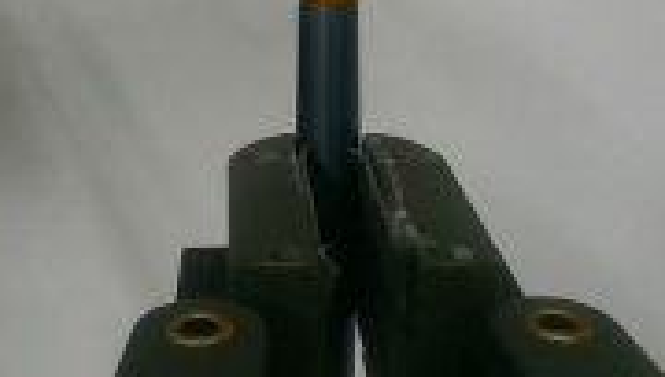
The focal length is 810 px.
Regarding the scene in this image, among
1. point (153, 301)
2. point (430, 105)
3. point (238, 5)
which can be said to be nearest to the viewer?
point (153, 301)

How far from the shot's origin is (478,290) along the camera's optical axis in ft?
0.24

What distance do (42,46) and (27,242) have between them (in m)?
0.08

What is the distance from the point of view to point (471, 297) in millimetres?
73

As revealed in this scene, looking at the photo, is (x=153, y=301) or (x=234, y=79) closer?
(x=153, y=301)

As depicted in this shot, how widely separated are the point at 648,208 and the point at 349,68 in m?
0.15

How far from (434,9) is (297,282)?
21.0 centimetres

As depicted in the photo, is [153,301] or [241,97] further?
[241,97]

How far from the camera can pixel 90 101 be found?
0.820 feet

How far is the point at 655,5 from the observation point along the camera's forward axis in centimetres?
26.1

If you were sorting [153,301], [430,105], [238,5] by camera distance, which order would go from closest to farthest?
[153,301] → [430,105] → [238,5]

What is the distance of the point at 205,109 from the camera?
24.6 cm

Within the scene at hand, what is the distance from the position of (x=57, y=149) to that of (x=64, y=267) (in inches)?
1.67

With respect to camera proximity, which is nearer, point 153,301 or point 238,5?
point 153,301

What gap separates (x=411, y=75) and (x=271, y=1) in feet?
0.19

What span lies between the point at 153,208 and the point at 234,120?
3.8cm

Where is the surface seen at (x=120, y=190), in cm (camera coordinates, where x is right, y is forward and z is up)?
(-6.2, 22.9, -0.1)

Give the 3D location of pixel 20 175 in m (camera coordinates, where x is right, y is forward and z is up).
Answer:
(-0.093, 0.234, 0.004)

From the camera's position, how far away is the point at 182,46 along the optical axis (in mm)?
261

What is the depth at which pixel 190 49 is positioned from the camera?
0.855 ft

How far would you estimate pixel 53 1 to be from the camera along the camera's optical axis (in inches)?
10.90

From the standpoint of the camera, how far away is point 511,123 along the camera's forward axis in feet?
0.78

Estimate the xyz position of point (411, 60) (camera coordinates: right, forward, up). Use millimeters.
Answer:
(24, 253, 39)
